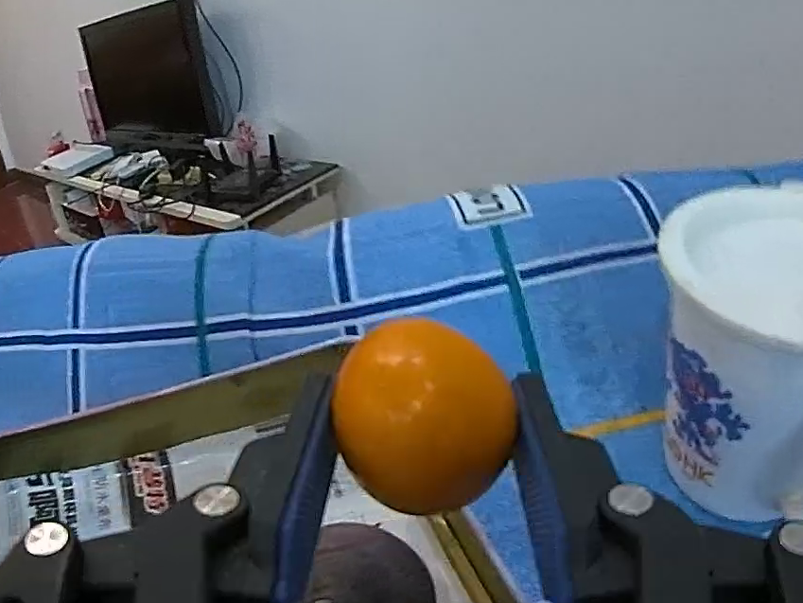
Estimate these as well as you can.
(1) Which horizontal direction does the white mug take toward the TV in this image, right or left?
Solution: left
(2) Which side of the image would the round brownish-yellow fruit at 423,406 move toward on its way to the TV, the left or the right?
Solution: left
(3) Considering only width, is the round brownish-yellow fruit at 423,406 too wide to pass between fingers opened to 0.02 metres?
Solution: yes
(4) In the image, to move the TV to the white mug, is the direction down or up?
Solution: down
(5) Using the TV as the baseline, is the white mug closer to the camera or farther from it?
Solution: closer
